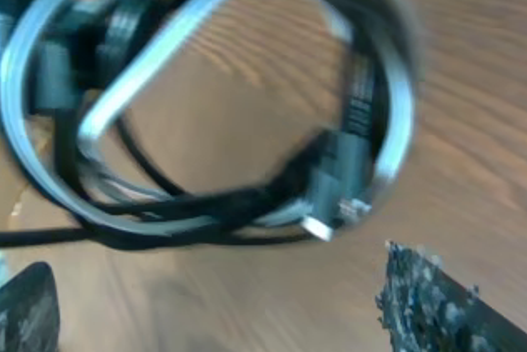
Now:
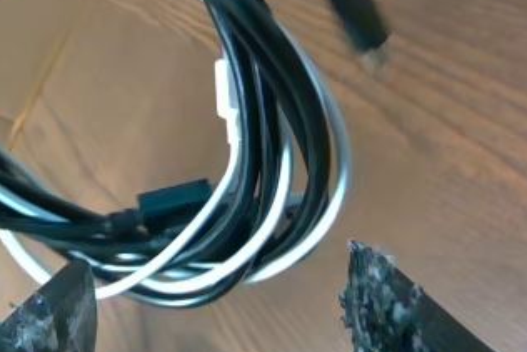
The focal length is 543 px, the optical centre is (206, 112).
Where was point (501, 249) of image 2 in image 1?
[476, 244]
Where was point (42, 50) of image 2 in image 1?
hidden
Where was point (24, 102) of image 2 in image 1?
hidden
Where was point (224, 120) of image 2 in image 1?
hidden
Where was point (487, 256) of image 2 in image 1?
[465, 250]
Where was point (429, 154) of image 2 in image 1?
[413, 158]
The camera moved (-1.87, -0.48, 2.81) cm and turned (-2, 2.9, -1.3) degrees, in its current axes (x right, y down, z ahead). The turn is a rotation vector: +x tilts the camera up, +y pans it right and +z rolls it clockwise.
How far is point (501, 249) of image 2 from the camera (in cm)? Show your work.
Match in image 1: (476, 244)
Lens distortion: small
Corrected for the turn = (476, 244) rotated by (2, -2.9, 1.3) degrees = (438, 227)
Shift in x = 438 - 501 = -63 px
Pixels from centre = 438 - 206 = 232 px
Depth = (focal length * move right - pixels from centre * move ahead) / shift = (543 * (-1.87) - 232 * 2.81) / (-63) = (-1015.41 - 651.92) / (-63) = -1667.33 / (-63) = 26.5 cm
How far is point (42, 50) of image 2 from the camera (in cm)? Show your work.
Match in image 1: hidden, so can't triangulate
Depth by eye ≈ 89.2 cm
